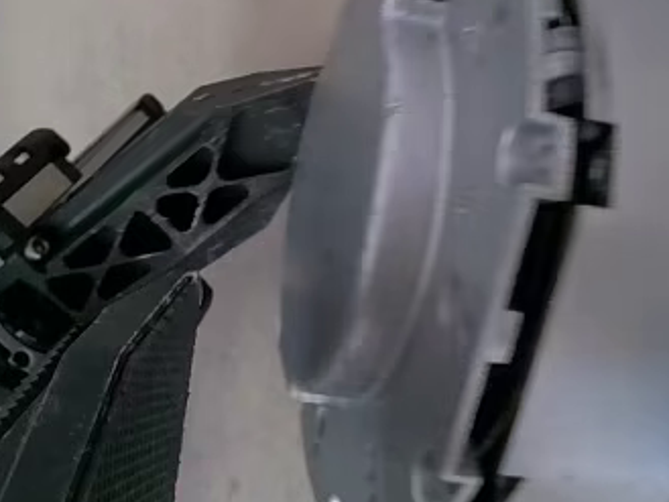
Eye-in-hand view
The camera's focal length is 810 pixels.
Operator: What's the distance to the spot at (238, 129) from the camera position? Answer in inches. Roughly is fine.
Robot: 6in or so.
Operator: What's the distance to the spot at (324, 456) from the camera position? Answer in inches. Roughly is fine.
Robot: 5in or so.
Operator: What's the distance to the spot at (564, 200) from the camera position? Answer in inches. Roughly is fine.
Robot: 3in or so.
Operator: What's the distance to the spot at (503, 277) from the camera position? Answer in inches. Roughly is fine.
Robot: 3in or so.
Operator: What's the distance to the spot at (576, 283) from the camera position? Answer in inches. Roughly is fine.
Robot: 3in or so.
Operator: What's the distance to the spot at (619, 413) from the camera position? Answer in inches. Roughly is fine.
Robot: 3in or so.
